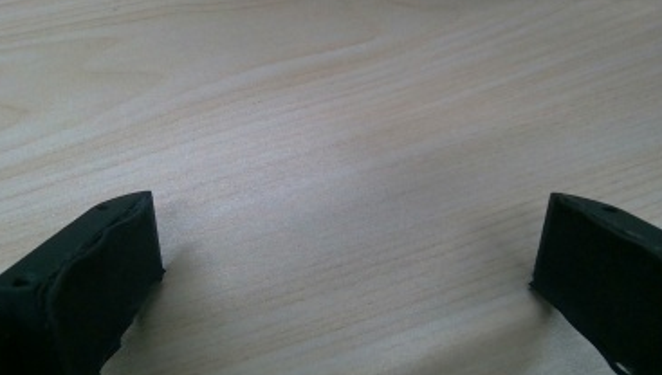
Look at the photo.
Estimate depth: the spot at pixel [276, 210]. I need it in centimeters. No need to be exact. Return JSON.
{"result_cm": 11}
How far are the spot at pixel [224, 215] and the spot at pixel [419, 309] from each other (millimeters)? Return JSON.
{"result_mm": 56}
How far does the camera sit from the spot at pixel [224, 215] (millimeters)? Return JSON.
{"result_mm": 105}
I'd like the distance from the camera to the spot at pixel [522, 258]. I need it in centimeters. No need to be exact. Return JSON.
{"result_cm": 10}
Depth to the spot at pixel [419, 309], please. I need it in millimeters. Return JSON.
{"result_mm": 96}
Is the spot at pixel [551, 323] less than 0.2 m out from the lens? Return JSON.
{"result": true}
